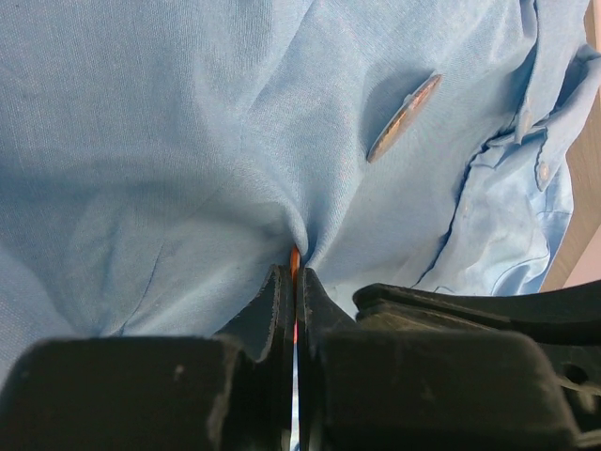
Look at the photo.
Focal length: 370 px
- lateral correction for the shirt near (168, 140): left
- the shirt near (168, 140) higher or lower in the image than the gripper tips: higher
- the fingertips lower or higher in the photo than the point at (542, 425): higher
